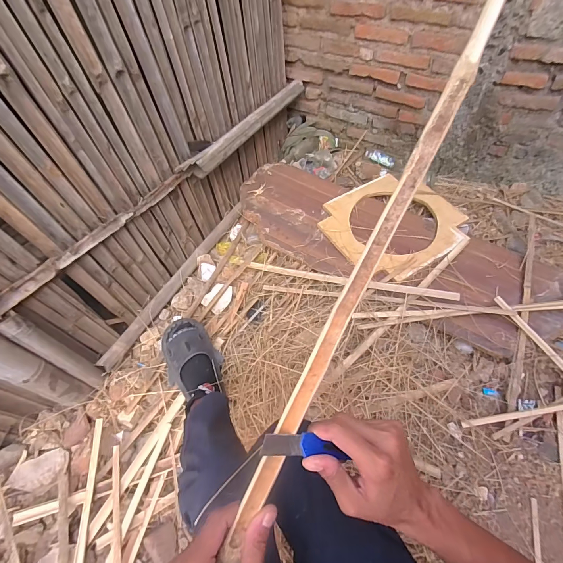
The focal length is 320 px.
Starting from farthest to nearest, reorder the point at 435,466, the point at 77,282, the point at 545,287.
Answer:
1. the point at 545,287
2. the point at 77,282
3. the point at 435,466

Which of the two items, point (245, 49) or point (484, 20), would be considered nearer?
point (484, 20)

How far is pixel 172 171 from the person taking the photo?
1020mm

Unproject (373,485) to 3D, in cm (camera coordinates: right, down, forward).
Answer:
(8.3, 18.3, 26.9)

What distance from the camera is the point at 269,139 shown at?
1.460 metres

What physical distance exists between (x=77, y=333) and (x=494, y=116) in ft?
5.193

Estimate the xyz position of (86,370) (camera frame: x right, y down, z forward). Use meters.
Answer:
(-0.537, 0.252, 0.905)

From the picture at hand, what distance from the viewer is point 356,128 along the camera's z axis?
147.0 centimetres

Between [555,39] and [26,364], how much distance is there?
5.729 ft

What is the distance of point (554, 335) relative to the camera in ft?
2.957

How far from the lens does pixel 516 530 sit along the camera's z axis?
68.7 cm

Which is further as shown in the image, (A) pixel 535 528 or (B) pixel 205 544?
(A) pixel 535 528

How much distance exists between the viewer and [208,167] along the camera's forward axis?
1.071m

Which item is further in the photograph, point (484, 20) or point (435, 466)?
point (435, 466)

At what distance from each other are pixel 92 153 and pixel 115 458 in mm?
744

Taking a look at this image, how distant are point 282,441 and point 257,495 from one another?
55mm

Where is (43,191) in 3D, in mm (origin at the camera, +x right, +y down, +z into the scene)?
(-520, -196, 742)

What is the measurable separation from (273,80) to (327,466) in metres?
1.420

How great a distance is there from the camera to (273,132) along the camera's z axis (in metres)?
1.479

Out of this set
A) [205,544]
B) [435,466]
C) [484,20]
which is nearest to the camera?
[205,544]

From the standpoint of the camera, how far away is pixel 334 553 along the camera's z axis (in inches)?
15.55

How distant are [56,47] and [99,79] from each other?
3.70 inches

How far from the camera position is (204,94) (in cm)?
103.2
